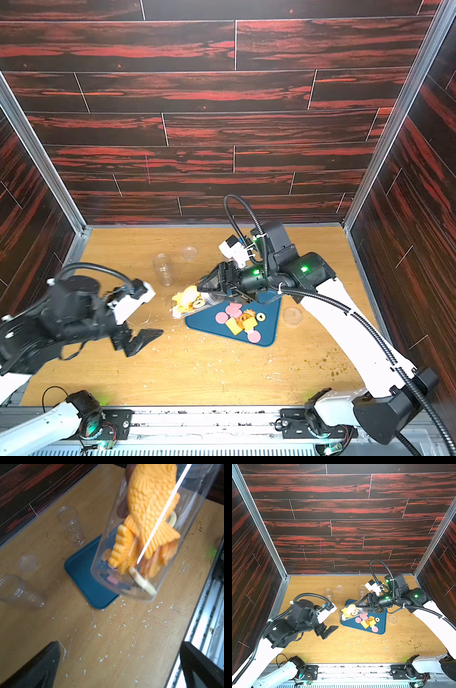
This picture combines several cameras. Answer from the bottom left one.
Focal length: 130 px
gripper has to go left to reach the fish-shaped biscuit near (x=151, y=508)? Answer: no
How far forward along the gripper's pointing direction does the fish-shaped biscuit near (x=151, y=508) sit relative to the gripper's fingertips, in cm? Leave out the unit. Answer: 3.2
